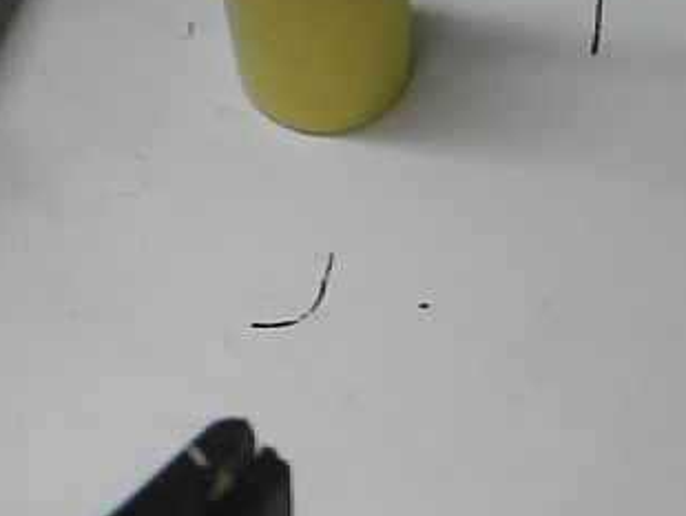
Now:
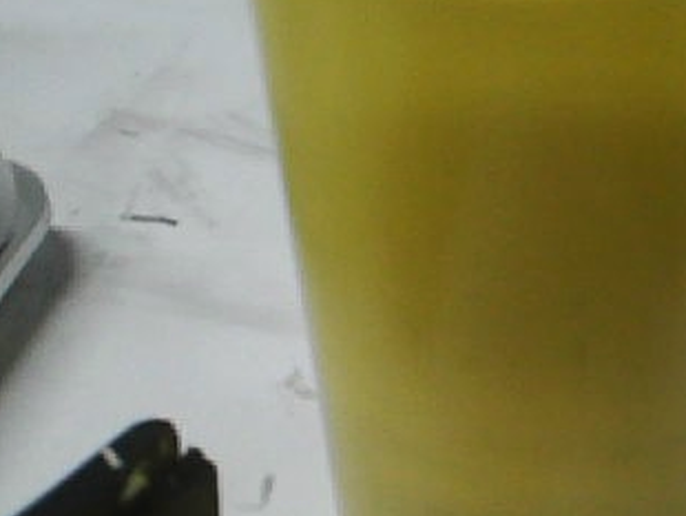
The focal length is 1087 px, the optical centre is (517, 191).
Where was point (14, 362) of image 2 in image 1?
out of view
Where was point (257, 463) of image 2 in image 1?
[184, 16]
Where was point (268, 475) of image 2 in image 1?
[190, 22]
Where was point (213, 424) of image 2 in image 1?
out of view
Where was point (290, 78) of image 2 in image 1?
out of view
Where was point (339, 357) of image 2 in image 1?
out of view
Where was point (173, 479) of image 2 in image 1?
on the gripper
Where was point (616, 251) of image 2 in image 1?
out of view
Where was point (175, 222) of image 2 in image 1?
out of view
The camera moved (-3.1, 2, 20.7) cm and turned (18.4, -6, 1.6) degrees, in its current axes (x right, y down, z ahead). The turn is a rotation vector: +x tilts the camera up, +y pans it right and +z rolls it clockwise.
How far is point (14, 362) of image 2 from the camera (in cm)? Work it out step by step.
In image 1: out of view, so can't triangulate
Depth: about 23.7 cm
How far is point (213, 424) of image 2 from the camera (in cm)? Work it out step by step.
In image 1: out of view, so can't triangulate
Depth: about 22.5 cm
